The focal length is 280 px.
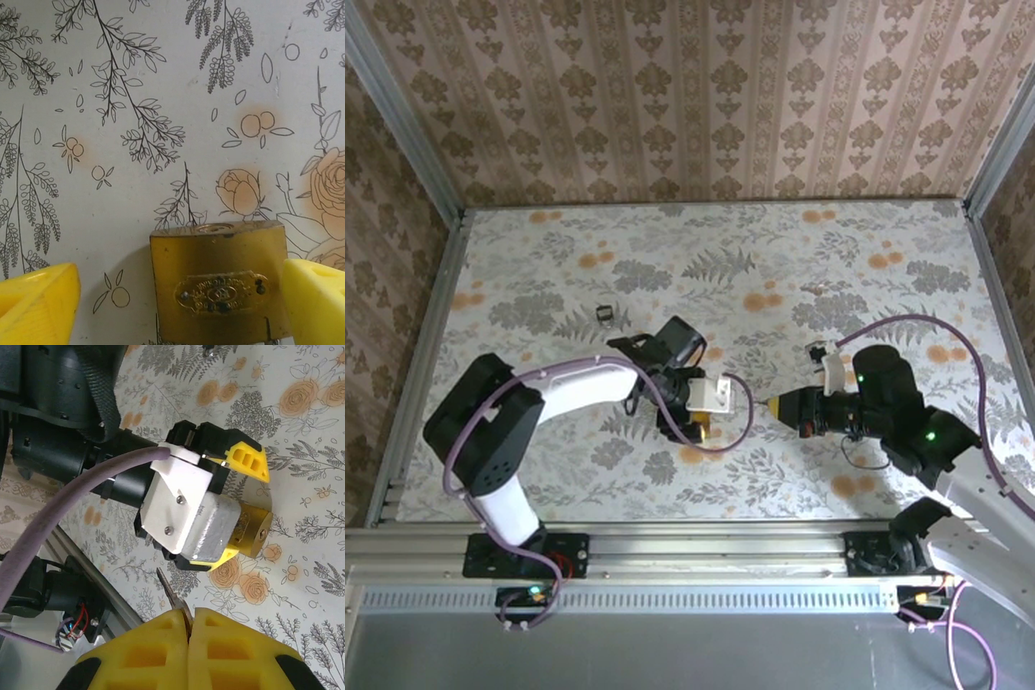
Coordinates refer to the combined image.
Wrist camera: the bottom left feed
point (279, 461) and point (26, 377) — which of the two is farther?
point (279, 461)

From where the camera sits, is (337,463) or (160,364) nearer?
(337,463)

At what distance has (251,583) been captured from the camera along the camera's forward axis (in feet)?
0.883

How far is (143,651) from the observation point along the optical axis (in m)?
0.073

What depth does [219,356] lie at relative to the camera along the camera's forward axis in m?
0.397

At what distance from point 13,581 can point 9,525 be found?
70.7 centimetres

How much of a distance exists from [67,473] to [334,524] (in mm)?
216

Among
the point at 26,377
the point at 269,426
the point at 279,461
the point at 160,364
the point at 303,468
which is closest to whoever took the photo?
the point at 26,377

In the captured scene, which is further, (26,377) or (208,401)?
(208,401)

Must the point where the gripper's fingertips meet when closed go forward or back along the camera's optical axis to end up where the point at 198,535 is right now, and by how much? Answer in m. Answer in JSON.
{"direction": "forward", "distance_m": 0.065}

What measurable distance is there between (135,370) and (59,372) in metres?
0.503

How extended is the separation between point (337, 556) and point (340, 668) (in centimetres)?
8.3

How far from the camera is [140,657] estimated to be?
7.3 cm

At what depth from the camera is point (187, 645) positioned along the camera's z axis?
0.069 meters

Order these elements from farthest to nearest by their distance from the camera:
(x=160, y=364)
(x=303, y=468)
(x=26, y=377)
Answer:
(x=160, y=364) → (x=303, y=468) → (x=26, y=377)

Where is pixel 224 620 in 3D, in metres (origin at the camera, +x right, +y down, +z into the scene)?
(0.015, 0.030, 0.081)

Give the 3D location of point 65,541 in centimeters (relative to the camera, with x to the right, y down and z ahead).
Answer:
(-23.8, 5.3, 63.0)

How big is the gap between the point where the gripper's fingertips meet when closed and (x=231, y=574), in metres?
0.205

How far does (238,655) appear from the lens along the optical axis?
7.2cm

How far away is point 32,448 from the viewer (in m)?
0.197

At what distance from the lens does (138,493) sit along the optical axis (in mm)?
218

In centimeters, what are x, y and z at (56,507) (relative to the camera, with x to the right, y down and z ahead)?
(-4.0, -0.4, 10.0)

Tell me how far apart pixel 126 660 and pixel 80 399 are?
149 millimetres

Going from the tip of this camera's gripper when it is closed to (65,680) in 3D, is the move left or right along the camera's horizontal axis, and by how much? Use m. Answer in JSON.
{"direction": "left", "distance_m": 0.027}

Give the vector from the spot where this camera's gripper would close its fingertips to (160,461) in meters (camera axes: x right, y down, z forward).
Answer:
(-0.012, -0.068, 0.069)

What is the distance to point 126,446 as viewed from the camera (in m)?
0.211

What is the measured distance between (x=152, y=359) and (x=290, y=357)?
1.072ft
